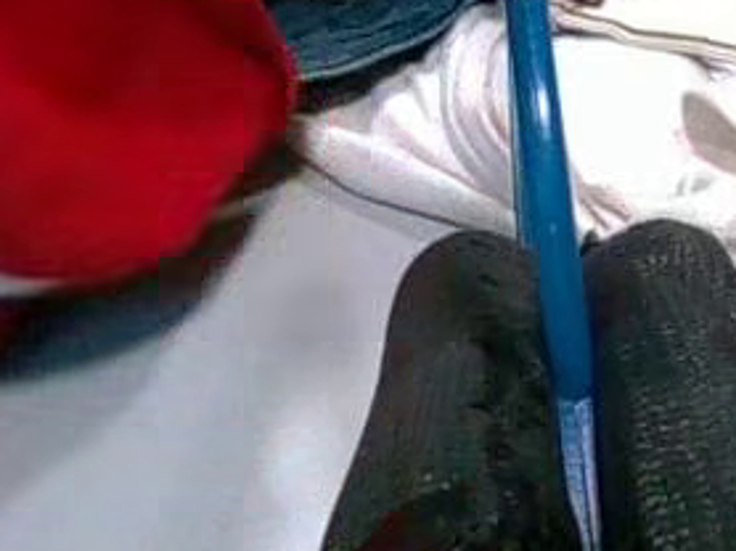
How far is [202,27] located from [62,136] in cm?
4.4

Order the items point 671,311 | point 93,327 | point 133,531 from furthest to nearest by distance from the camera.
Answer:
point 93,327 → point 133,531 → point 671,311

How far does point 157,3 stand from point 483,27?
0.299 ft

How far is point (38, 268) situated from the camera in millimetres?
232

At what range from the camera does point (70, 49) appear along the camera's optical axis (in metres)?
0.24

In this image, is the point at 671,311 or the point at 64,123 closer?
the point at 671,311

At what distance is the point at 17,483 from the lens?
233mm

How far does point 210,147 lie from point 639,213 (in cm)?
10.4

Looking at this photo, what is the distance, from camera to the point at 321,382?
0.766ft

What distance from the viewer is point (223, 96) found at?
0.857 feet

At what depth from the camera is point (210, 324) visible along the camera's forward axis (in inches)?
10.13

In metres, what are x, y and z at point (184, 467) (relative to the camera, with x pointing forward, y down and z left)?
(0.225, 0.038, 0.036)

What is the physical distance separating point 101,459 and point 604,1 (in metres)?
0.17

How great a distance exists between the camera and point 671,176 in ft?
0.71

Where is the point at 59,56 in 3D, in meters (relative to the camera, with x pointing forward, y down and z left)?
(0.238, -0.048, 0.066)

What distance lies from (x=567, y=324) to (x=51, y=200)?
0.17 metres

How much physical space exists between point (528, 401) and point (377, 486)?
0.01 metres

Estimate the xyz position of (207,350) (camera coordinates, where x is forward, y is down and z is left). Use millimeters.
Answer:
(251, 17, 35)

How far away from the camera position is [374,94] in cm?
30.5

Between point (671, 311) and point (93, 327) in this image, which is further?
point (93, 327)

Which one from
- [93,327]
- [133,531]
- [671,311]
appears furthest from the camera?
[93,327]

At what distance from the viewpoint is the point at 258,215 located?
11.33 inches
